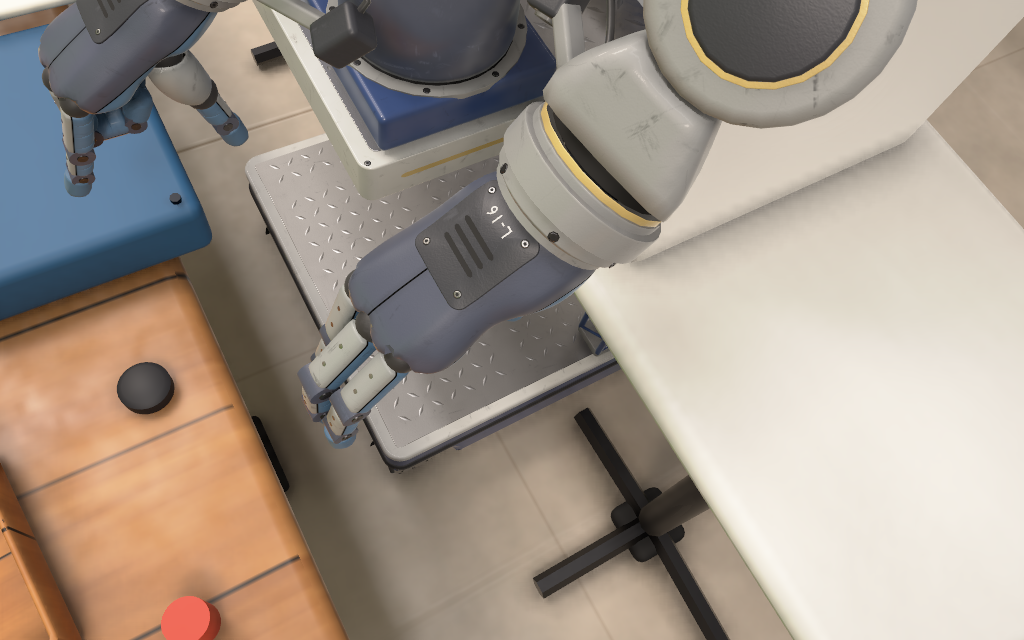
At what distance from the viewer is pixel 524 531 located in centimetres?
129.8

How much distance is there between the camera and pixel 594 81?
23.0cm

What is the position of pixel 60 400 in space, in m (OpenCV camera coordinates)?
(-0.320, 0.057, 0.546)

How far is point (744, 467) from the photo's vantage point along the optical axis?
59.4 cm

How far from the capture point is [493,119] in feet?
2.11

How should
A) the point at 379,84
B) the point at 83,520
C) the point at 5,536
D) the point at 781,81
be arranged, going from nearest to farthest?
the point at 781,81
the point at 5,536
the point at 83,520
the point at 379,84

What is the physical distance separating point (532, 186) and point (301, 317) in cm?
121.9

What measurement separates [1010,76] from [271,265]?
1874 mm

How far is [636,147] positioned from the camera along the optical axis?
234 millimetres

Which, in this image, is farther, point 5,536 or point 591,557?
point 591,557

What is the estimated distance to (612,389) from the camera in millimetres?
1433

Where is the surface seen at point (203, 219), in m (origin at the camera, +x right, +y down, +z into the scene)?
(-0.233, -0.076, 0.582)

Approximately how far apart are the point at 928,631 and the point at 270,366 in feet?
3.57

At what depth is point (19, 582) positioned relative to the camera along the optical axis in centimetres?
49.0

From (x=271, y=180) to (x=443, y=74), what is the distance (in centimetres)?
81.0

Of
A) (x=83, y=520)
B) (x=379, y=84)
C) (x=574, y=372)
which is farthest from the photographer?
(x=574, y=372)

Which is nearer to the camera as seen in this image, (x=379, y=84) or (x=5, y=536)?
(x=5, y=536)

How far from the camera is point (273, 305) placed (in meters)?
1.41

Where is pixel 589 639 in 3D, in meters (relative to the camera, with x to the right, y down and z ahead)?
(0.125, 0.514, 1.240)

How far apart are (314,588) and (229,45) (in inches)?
56.83

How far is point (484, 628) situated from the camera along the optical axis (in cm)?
122.4

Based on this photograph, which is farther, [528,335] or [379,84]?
[528,335]

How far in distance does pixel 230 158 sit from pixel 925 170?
1248 mm
